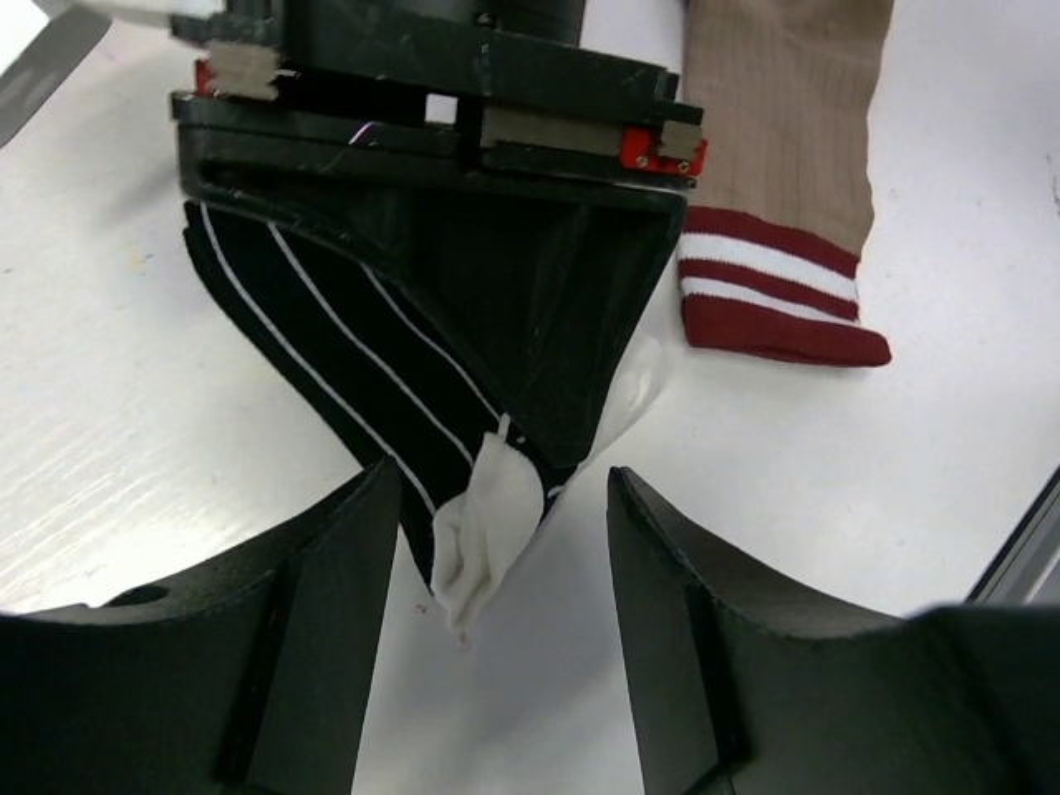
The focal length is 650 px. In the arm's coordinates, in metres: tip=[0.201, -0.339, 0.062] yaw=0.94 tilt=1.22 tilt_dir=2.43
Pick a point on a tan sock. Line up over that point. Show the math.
Tan sock: at (782, 73)
Spot straight below the gripper: (478, 503)
Offset right in the picture ≈ 0.119 m
Offset up in the picture ≈ 0.182 m
Picture right, in the arm's axes = (cos(yaw), sin(yaw)) = (cos(0.94), sin(0.94)) = (0.590, 0.808)
Picture up, in the arm's axes = (-sin(yaw), cos(yaw)) = (-0.808, 0.590)
Move = offset right × picture right + offset up × picture up = 0.119 × (0.590, 0.808) + 0.182 × (-0.808, 0.590) = (-0.077, 0.204) m
Goal = tip + move = (0.201, -0.339) + (-0.077, 0.204) = (0.124, -0.135) m
Length of the move = √((-0.077)² + 0.204²) = 0.218 m
Lined up before the move (within 0.02 m)? 0.218 ≥ 0.02, so no
